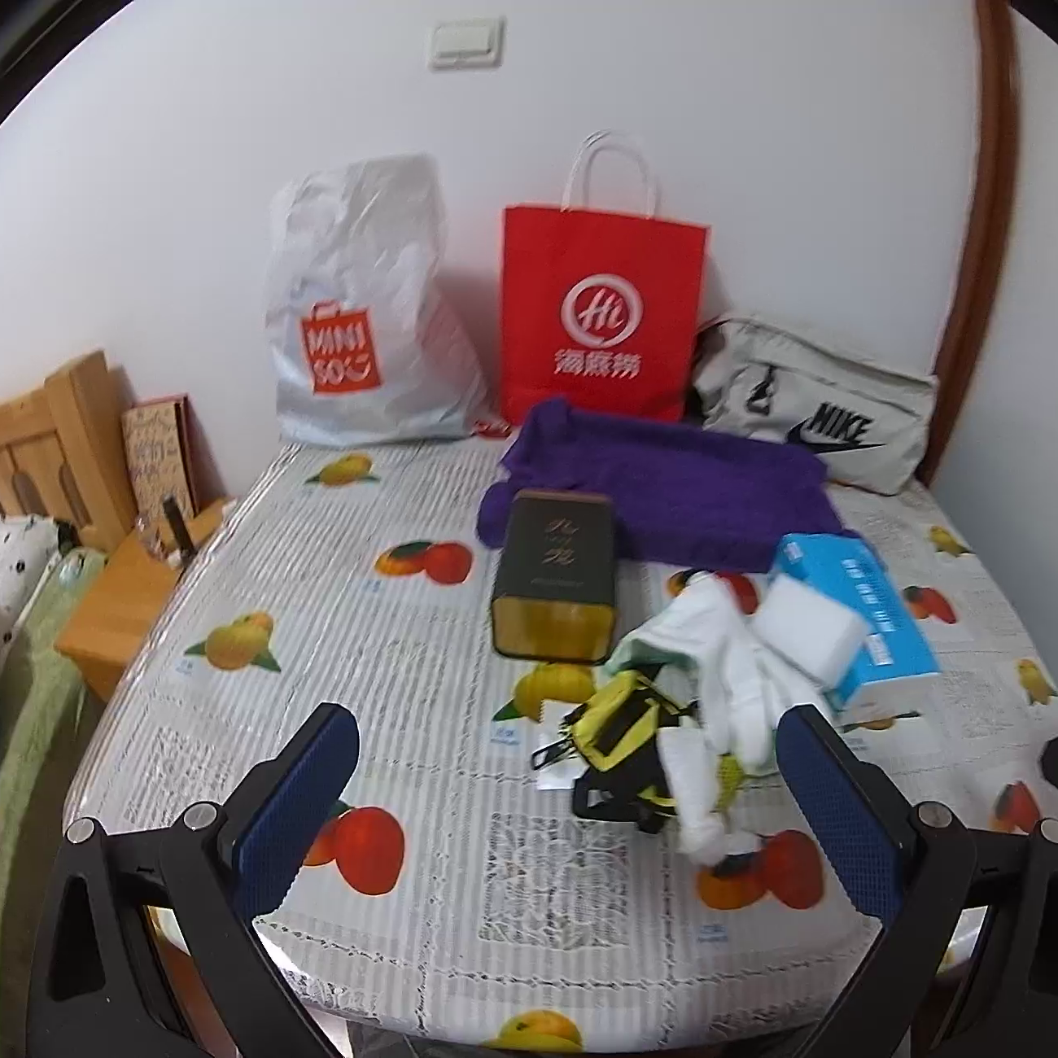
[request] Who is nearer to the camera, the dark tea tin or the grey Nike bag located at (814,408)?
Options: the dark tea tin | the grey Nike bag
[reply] the dark tea tin
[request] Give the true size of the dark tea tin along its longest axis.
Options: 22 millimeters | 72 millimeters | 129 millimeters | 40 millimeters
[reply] 129 millimeters
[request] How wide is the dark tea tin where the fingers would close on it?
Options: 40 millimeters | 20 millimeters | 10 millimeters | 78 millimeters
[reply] 78 millimeters
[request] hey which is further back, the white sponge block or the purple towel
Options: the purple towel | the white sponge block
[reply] the purple towel
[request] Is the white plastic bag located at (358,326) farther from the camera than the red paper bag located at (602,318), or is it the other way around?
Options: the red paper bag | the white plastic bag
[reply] the red paper bag
